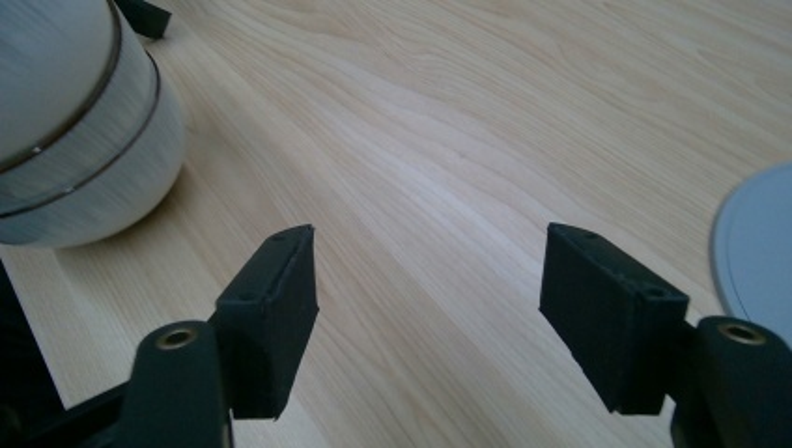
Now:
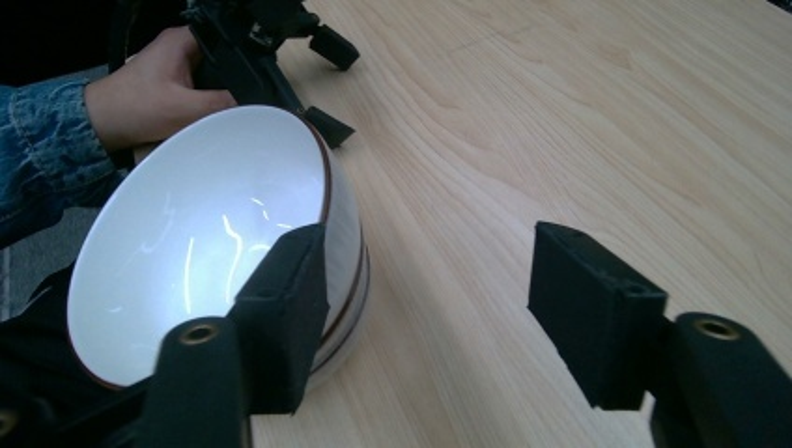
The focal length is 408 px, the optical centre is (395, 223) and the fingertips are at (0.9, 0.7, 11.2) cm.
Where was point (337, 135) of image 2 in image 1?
[154, 23]
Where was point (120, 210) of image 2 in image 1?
out of view
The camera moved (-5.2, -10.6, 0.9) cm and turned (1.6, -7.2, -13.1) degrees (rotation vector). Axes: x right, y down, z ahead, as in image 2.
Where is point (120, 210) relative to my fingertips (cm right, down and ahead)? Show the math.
Same point in image 1: out of view, so can't triangulate
Estimated depth ≈ 20.5 cm
Right of the camera ≈ -14.0 cm
Down from the camera ≈ -0.7 cm
Offset = (right, down, depth) - fingertips = (-14.0, -0.7, 20.5) - (0.9, 0.7, 11.2) = (-14.9, -1.4, 9.3) cm
If I closed now, would that point be between the fingertips? no
